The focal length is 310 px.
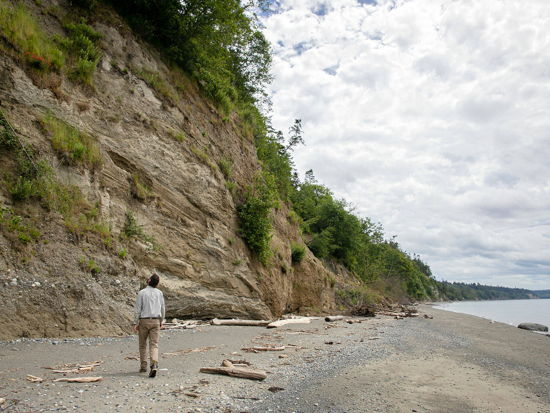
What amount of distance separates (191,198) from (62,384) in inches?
362

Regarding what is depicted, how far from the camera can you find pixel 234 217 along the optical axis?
1529cm

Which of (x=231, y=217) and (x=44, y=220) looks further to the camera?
(x=231, y=217)

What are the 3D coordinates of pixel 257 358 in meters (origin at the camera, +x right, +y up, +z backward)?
(-0.40, -3.52, -7.30)

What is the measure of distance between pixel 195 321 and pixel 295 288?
9.38 metres

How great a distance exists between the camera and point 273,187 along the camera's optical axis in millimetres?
16816

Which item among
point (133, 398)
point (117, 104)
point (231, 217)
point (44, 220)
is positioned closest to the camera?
point (133, 398)

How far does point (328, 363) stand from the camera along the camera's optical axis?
7186 mm

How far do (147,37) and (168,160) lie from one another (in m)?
6.57

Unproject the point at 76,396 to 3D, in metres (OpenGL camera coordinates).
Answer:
(-2.59, -2.47, -4.13)

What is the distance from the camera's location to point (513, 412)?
521 centimetres

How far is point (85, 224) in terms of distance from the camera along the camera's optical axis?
30.7ft

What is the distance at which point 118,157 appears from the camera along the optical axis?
1151cm

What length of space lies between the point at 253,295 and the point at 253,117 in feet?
40.2

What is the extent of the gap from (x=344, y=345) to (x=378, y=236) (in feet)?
132

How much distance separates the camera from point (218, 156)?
16.1 metres

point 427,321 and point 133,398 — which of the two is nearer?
point 133,398

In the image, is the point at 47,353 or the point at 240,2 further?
the point at 240,2

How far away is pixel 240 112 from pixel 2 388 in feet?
59.4

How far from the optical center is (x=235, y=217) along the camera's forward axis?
50.4ft

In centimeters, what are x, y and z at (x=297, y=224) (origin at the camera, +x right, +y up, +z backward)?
(176, -137, -2399)

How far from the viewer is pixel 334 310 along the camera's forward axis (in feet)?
71.2

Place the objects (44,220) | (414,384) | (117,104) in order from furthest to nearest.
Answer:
1. (117,104)
2. (44,220)
3. (414,384)
